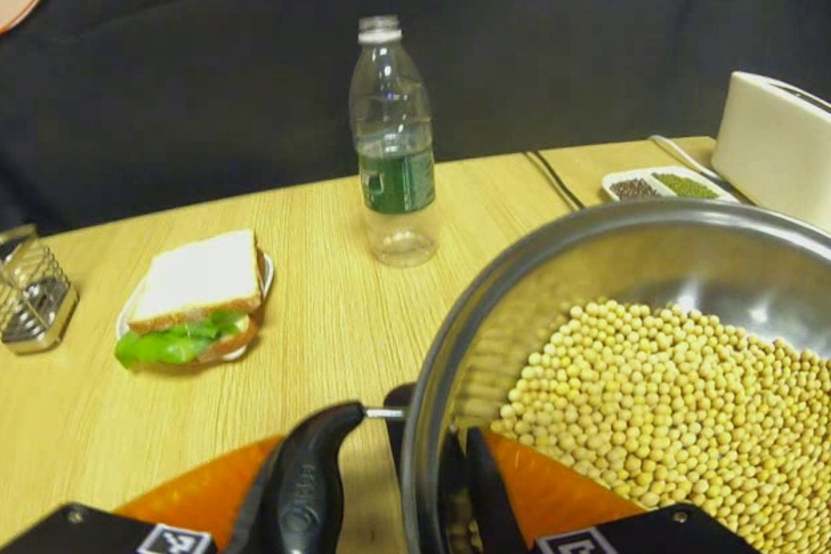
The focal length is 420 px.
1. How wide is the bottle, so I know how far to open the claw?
5 cm
